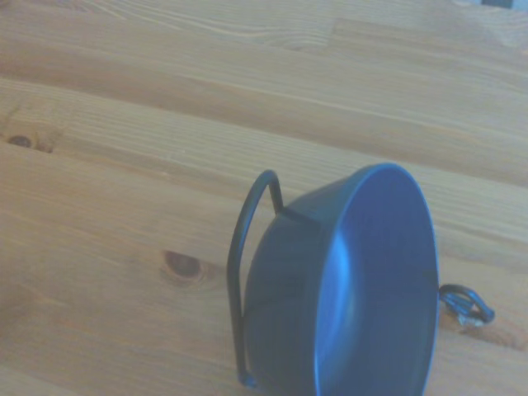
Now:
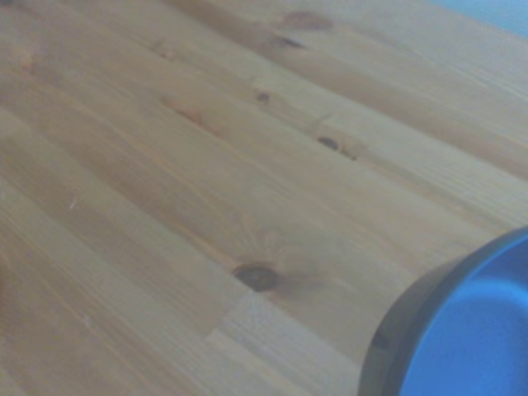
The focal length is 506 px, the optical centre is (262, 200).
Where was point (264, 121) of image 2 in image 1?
out of view
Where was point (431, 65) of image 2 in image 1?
[123, 20]
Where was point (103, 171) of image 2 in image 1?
out of view
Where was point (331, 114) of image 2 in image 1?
[18, 106]
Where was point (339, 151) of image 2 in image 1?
[33, 147]
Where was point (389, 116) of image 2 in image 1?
[84, 91]
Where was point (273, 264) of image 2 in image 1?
out of view
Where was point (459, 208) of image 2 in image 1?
[167, 173]
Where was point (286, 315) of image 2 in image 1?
out of view
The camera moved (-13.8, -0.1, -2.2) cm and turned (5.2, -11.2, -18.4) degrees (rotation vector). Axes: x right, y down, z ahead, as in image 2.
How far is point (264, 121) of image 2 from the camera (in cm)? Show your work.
Same point in image 1: out of view, so can't triangulate
Depth ≈ 43.4 cm
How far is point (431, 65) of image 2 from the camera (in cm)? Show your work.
Same point in image 1: (123, 20)
Lens distortion: small
Corrected for the turn = (123, 20) rotated by (-5.2, 11.2, 18.4) degrees = (279, 56)
Shift in x = 279 - 431 = -152 px
Pixels from centre = 279 - 262 = 17 px
Depth = (focal length * move right - pixels from centre * move ahead) / shift = (506 * (-13.8) - 17 * (-2.2)) / (-152) = (-6982.8 - (-37.4)) / (-152) = -6945.4 / (-152) = 45.7 cm
